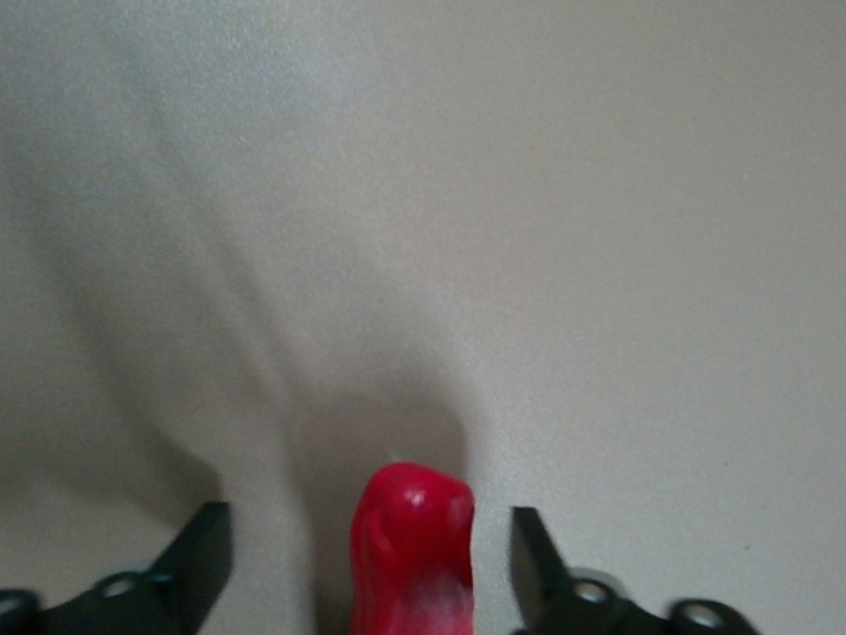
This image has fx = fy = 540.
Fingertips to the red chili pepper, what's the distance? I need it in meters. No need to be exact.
0.05
